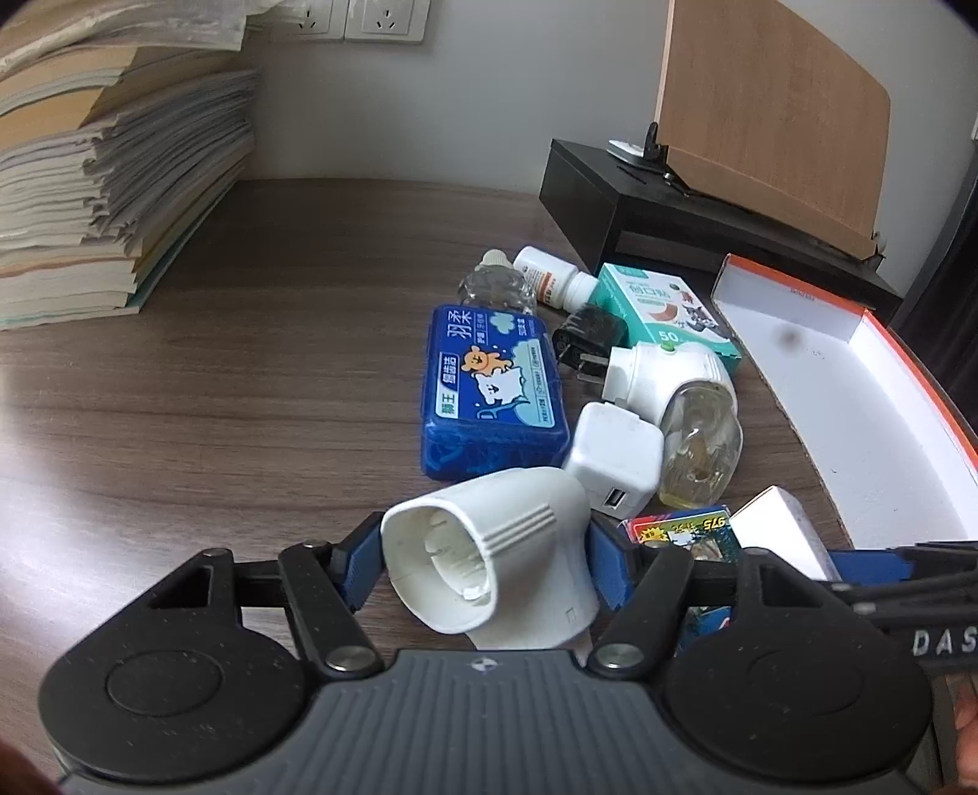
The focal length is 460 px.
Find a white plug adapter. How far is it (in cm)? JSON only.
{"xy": [489, 566], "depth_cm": 10.8}
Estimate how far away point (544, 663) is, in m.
0.060
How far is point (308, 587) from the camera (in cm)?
8.1
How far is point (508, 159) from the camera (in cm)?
46.9
